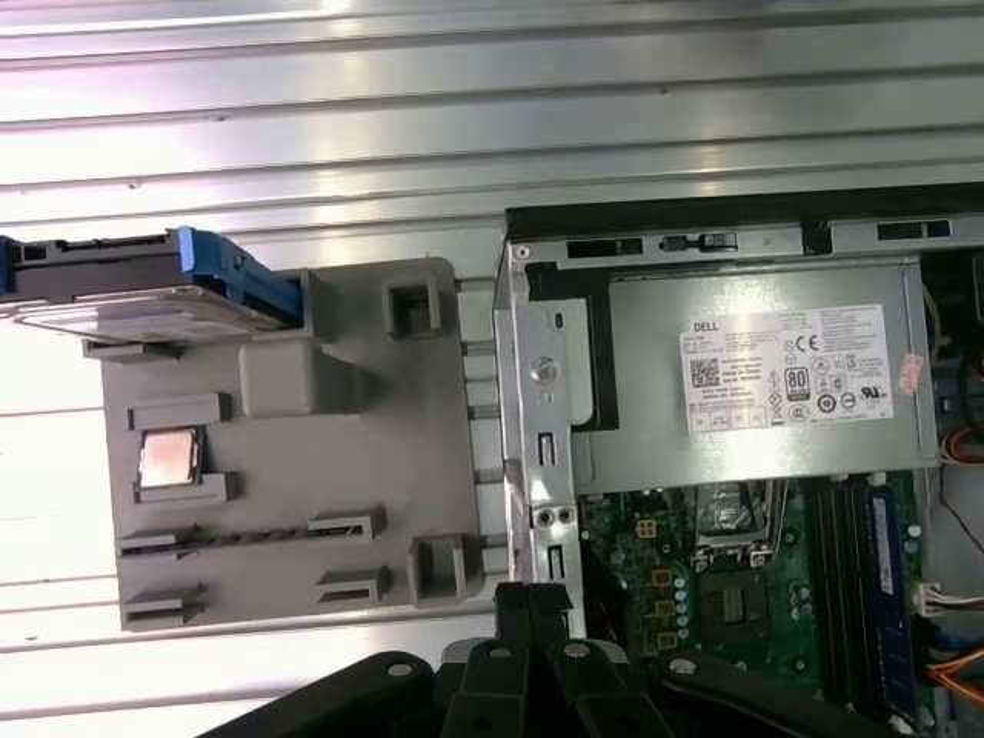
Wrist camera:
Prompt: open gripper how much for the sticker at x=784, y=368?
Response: About 4.1 centimeters.

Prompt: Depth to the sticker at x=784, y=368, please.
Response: About 22.2 centimeters.

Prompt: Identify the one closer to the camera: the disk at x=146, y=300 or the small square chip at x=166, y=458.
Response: The disk.

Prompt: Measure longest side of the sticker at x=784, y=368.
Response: About 7.8 centimeters.

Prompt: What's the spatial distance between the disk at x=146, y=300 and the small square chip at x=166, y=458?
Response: About 15.7 centimeters.

